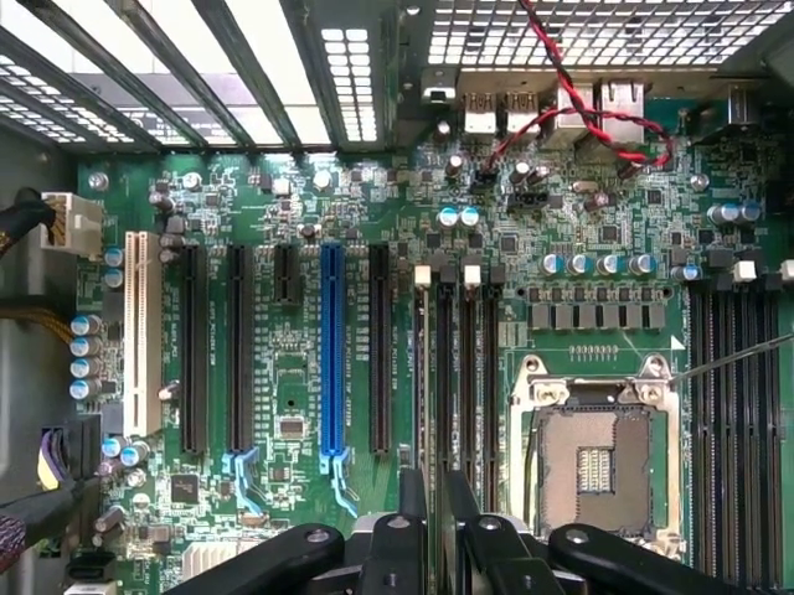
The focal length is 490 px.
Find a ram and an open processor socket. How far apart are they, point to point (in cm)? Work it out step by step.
Ram: pixel (423, 397), depth ≈ 21.4 cm
Open processor socket: pixel (594, 466), depth ≈ 21.7 cm
Offset in the image plane ≈ 8.3 cm
Depth offset = 21.7 − 21.4 = 0.3 cm
Straight-line distance = √(offset in the image plane² + depth offset²) = √(8.3² + 0.3²) = 8.3 cm
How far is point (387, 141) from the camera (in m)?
0.210
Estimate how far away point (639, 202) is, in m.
0.221
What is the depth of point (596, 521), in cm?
21.5
